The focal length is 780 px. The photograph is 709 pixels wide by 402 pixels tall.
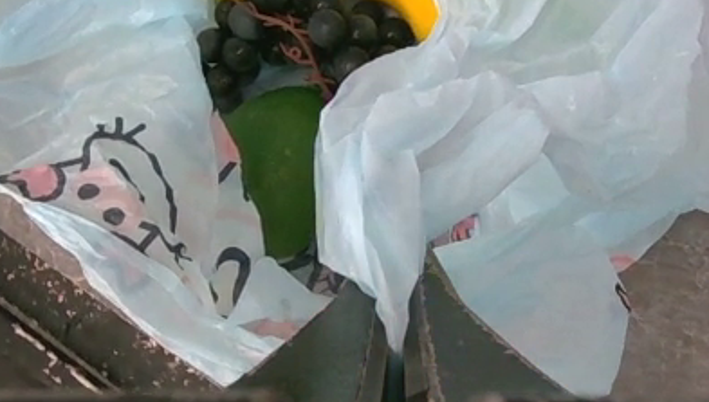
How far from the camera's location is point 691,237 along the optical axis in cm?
32.6

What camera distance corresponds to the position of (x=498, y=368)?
86 millimetres

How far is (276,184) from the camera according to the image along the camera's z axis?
350 mm

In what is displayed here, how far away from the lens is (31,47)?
0.28 metres

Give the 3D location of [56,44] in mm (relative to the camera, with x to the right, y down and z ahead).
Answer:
(-105, -56, 281)

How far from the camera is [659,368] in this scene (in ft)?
1.04

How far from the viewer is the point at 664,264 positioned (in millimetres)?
329

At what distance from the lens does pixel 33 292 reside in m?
0.45

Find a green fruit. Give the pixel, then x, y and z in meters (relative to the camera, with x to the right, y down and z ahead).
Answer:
(280, 164), at (-0.032, -0.017, 0.351)

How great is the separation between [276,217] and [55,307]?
167 mm

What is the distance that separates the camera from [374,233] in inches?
5.15

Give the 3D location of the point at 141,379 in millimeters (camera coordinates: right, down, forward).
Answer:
(-107, 90, 408)
